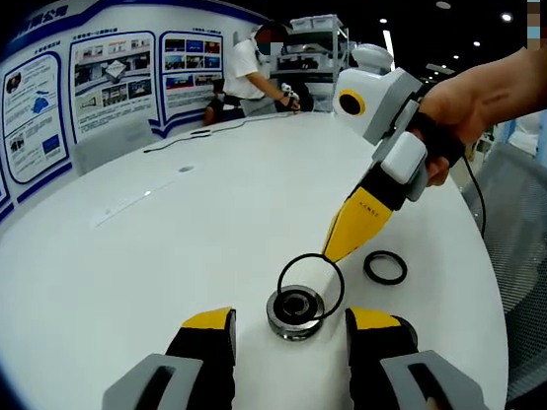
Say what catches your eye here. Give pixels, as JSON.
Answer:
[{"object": "held ring", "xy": [312, 257]}]

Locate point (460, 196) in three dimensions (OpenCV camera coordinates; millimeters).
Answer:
(381, -22, 301)

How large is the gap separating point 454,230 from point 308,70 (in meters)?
2.472

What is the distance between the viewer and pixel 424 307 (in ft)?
0.432

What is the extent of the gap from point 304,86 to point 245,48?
134.1cm

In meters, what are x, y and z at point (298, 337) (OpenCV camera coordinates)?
(0.016, 0.092, 0.123)

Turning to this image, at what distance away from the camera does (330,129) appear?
0.844 meters

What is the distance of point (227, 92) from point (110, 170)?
1.167 meters

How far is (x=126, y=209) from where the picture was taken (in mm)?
313

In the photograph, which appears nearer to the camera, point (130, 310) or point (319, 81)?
point (130, 310)

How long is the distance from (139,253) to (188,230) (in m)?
0.072

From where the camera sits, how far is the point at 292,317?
126mm

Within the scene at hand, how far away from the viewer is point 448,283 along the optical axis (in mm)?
145

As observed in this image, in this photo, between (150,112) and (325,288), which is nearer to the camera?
(325,288)

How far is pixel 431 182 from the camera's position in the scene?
0.150 metres

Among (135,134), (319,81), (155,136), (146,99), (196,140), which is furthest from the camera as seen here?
(319,81)

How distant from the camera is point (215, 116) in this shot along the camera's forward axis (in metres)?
2.221

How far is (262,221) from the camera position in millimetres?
263
